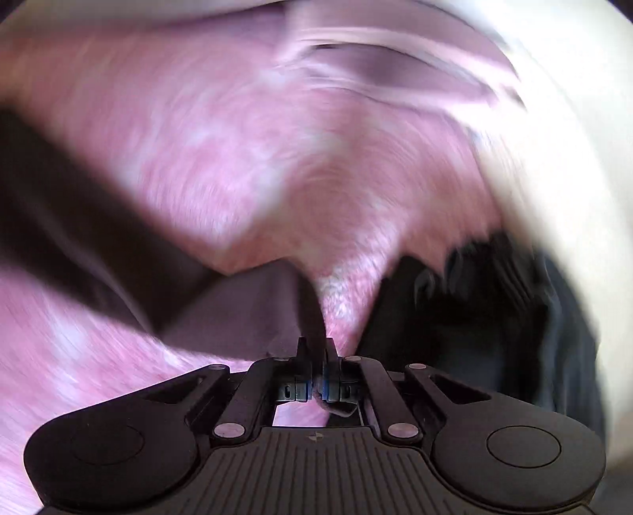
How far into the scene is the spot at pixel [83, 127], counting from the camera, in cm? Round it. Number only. 21
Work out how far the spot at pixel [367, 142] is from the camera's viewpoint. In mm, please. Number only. 374
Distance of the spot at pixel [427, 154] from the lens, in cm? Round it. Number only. 43
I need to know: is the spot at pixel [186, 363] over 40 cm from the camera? no
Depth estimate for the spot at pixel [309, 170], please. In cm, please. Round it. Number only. 31
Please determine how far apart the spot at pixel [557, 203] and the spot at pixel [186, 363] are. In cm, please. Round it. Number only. 61
